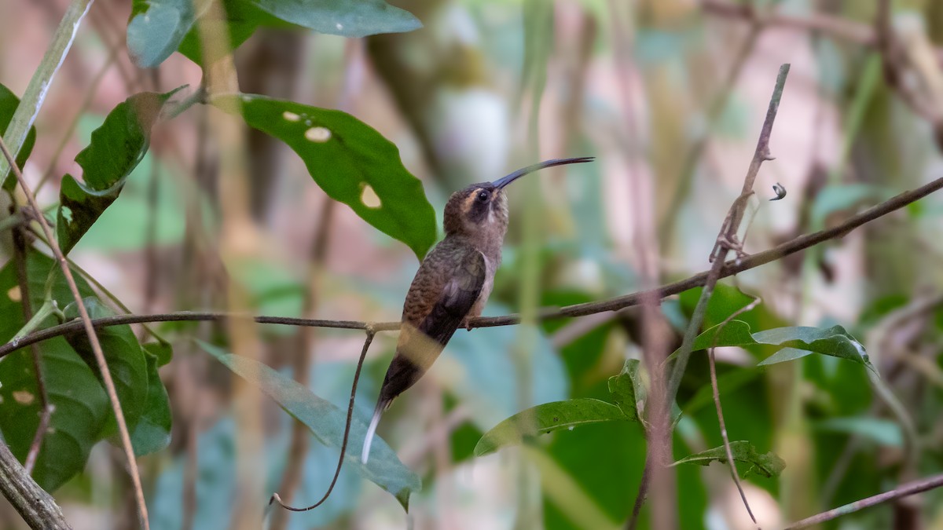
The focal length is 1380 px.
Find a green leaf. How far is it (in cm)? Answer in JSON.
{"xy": [348, 165], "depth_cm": 45.3}
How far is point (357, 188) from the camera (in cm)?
45.8
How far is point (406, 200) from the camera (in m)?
0.460
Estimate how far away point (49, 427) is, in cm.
46.3
